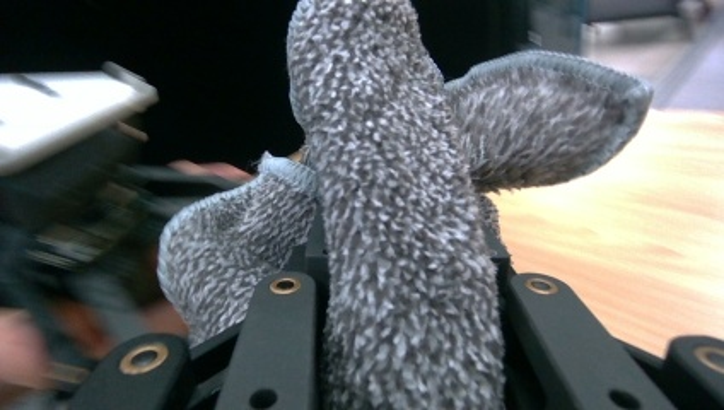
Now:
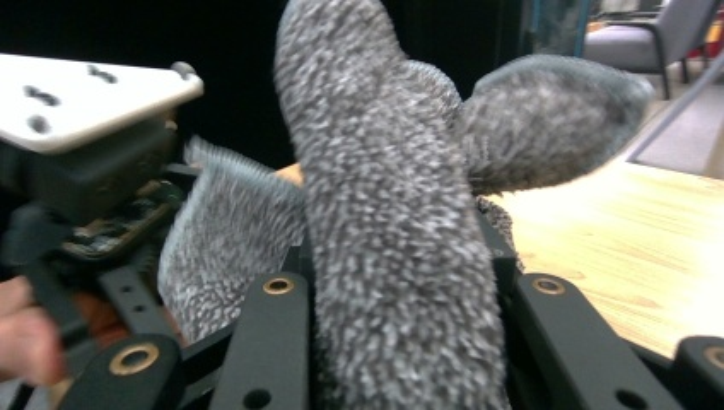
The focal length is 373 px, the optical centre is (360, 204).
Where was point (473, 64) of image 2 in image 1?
[471, 36]
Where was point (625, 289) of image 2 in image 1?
[639, 240]
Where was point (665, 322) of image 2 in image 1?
[684, 268]
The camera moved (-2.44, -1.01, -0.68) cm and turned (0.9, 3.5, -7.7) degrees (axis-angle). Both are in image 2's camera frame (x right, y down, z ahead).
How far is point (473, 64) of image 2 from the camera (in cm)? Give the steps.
Match in image 1: (471, 36)
Lens distortion: small
Corrected for the turn = (471, 36) rotated by (-0.9, -3.5, 7.7) degrees = (466, 60)
Shift in x = 466 - 473 = -7 px, too small to triangulate
Depth by eye ~ 131.6 cm
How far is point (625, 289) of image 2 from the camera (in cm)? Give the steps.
Match in image 1: (639, 240)
Lens distortion: small
Corrected for the turn = (639, 240) rotated by (-0.9, -3.5, 7.7) degrees = (598, 278)
Shift in x = 598 - 625 = -27 px
Pixels from centre = 598 - 360 = 238 px
Depth = (focal length * move right - pixels from centre * move ahead) / shift = (373 * (-2.44) - 238 * (-0.68)) / (-27) = (-910.12 - (-161.84)) / (-27) = -748.28 / (-27) = 27.7 cm
